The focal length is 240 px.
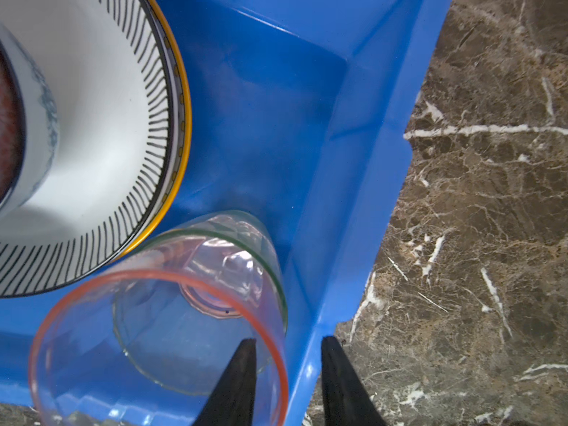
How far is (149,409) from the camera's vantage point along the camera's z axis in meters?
0.123

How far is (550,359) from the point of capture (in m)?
0.259

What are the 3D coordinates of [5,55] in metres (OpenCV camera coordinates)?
(-0.113, -0.060, 0.101)

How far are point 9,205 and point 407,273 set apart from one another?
0.274 m

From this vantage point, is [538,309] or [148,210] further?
[538,309]

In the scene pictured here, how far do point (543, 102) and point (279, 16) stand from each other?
23.9 centimetres

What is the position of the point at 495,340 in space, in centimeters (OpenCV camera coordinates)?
(21.9, 12.3, 25.0)

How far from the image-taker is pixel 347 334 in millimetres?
236

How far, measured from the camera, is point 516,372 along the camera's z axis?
25.9 cm

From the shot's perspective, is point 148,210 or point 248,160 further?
point 248,160

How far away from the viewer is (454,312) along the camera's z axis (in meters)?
0.241

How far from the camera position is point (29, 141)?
109mm

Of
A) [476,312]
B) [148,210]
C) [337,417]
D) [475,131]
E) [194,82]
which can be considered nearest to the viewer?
[337,417]

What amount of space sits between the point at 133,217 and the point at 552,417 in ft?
1.535

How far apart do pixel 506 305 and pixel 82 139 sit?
1.269 feet

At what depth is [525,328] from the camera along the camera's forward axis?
25.0cm

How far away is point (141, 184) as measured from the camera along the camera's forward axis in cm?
15.1

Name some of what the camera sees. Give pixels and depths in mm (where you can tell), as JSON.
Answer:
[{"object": "pink tumbler", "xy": [151, 336]}, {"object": "striped-rim plate", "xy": [110, 128], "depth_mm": 155}]
